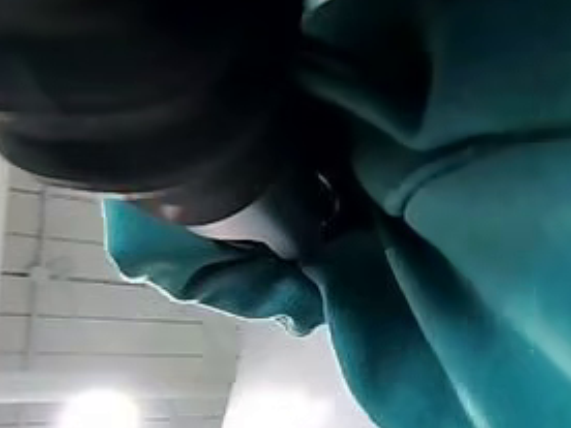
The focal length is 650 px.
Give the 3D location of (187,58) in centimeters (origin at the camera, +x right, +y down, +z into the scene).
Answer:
(-0.9, -1.4, 6.6)

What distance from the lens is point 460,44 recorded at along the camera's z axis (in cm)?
8.5

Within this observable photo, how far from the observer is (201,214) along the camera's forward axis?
90 mm

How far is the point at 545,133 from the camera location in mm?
79

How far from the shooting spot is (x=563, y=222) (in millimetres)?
77

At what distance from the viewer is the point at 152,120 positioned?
0.069 m

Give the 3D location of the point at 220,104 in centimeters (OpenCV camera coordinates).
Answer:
(-0.7, -1.1, 7.3)

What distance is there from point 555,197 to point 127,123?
49 mm

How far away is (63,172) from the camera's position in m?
0.074

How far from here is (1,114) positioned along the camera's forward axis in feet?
0.223

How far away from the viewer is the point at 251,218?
98 millimetres

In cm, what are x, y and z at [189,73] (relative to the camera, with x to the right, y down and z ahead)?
(-0.9, -1.3, 6.7)

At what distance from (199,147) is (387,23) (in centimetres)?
3.3

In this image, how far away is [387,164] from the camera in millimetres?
92
